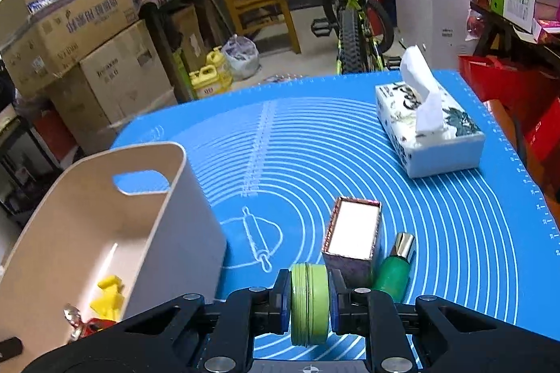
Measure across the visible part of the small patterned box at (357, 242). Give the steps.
Real size ≈ 4.0 cm
Endpoints: (323, 239), (379, 245)
Size in pixels = √((379 - 323)² + (245 - 239)²) = 56 px
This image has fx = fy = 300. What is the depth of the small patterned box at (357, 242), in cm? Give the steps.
Depth = focal length × real size / size in pixels = 300 × 4.0 / 56 = 21.4 cm
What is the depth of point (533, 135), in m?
0.666
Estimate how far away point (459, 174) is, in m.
0.308
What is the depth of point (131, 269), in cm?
30.2
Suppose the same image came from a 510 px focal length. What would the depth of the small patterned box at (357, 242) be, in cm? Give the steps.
Depth = focal length × real size / size in pixels = 510 × 4.0 / 56 = 36.4 cm
